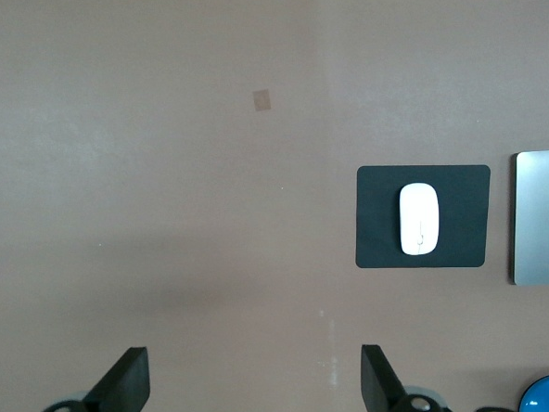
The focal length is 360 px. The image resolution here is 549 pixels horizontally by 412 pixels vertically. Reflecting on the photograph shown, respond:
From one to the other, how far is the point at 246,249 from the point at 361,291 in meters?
0.199

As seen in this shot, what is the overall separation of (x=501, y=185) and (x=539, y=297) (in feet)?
0.650

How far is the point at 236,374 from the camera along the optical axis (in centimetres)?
59.9

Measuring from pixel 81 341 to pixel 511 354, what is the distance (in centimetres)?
72.2

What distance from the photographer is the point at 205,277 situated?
58.2 cm

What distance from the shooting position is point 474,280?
0.571 meters

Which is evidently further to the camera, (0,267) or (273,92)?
(0,267)

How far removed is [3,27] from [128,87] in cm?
20.2

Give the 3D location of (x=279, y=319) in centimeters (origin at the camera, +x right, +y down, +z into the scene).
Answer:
(0.8, 18.7, 58.6)

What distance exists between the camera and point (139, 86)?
55.2 cm

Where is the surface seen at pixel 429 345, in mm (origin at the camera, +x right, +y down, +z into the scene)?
(258, 232, 584)

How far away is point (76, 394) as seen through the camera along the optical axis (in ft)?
1.978

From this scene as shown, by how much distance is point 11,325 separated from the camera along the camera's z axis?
0.600 metres

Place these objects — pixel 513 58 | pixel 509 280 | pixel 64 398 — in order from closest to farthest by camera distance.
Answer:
1. pixel 513 58
2. pixel 509 280
3. pixel 64 398

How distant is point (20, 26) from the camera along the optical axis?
0.547 metres

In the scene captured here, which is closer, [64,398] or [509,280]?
[509,280]

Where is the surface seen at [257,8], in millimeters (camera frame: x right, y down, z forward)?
(-25, -291, 536)

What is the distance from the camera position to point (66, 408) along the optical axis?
102mm

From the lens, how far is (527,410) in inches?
22.65

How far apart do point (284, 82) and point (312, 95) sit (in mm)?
47

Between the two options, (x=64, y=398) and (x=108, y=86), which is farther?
(x=64, y=398)

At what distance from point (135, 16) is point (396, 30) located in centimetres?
38.7

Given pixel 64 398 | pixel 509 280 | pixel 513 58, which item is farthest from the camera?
pixel 64 398
